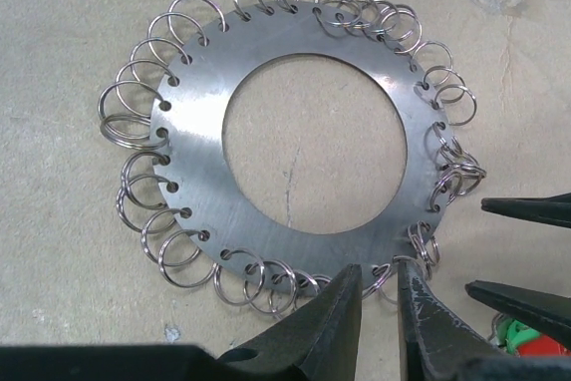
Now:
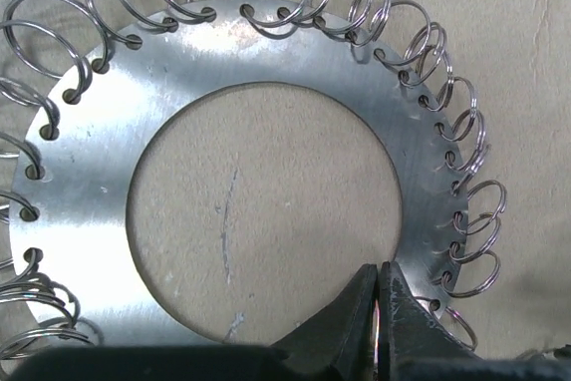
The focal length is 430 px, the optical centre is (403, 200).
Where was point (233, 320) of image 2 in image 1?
[291, 253]
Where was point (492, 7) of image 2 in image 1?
[471, 58]
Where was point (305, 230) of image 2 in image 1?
[343, 194]
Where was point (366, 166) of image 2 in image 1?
[386, 154]
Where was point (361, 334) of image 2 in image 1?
on the gripper
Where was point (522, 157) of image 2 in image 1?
[497, 159]
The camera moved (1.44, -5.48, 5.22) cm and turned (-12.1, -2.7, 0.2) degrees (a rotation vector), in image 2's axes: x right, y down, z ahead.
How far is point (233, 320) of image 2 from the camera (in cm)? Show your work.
Match in image 1: (291, 253)
Lens distortion: small
Without the rotation = (291, 253) rotated by (12.1, 2.7, -0.2) degrees = (313, 162)
Shift in y = 162 - 320 = -158 px
Pixels from centre = 162 - 200 = -38 px
Depth = (focal length · move down - pixels from centre · move ahead) / shift = (430 · (-5.48) - (-38) · 5.22) / (-158) = (-2356.4 - (-198.36)) / (-158) = -2158.04 / (-158) = 13.7 cm
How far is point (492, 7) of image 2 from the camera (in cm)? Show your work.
Match in image 1: (471, 58)
Lens distortion: small
Without the rotation = (471, 58) rotated by (12.1, 2.7, -0.2) degrees = (499, -54)
Shift in y = -54 - 7 = -61 px
Pixels from centre = -54 - 200 = -254 px
Depth = (focal length · move down - pixels from centre · move ahead) / shift = (430 · (-5.48) - (-254) · 5.22) / (-61) = (-2356.4 - (-1325.88)) / (-61) = -1030.52 / (-61) = 16.9 cm
